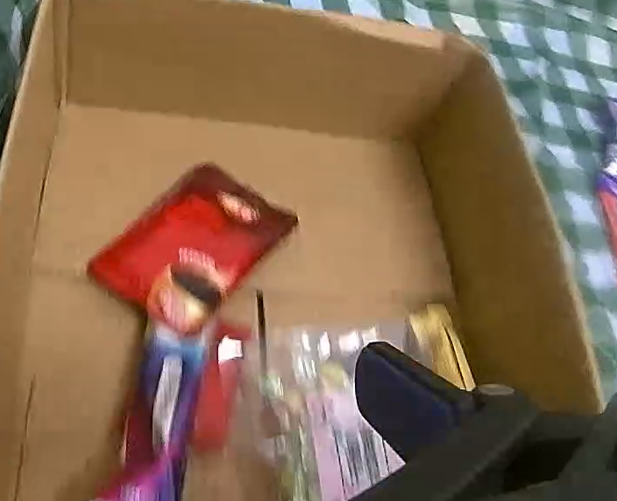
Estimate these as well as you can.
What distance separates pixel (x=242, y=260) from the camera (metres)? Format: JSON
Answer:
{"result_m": 0.376}
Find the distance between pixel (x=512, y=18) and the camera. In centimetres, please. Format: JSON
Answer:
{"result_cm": 66.3}
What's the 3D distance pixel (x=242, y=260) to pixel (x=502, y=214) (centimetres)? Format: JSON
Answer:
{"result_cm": 15.9}
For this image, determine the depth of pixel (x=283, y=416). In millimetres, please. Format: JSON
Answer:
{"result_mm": 328}
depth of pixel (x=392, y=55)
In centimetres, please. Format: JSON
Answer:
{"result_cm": 41.0}
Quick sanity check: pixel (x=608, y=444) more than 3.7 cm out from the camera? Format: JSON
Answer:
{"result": true}
